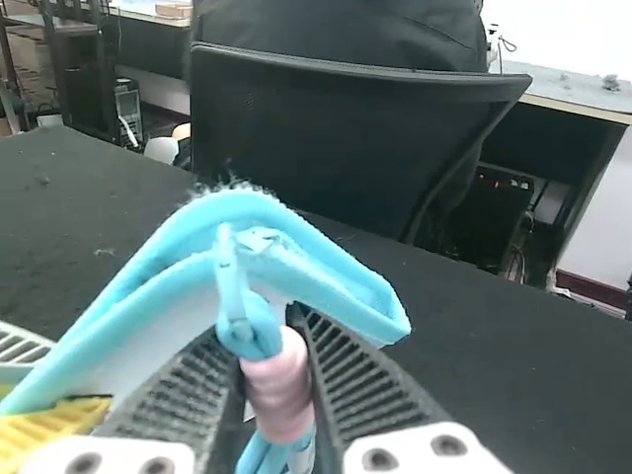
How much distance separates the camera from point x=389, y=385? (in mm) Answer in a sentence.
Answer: Point x=389, y=385 lies at roughly 94 mm from the camera.
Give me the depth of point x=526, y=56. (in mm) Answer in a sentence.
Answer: Relative to the camera, point x=526, y=56 sits at a depth of 1449 mm.
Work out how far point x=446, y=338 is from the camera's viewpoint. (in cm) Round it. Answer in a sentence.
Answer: Relative to the camera, point x=446, y=338 sits at a depth of 36 cm.
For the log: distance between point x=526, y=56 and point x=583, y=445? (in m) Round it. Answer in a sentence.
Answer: Measured point to point, point x=526, y=56 and point x=583, y=445 are 1.45 m apart.
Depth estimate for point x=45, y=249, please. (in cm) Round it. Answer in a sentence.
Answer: Point x=45, y=249 is at a depth of 41 cm.
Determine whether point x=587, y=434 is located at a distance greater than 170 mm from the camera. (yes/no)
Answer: yes
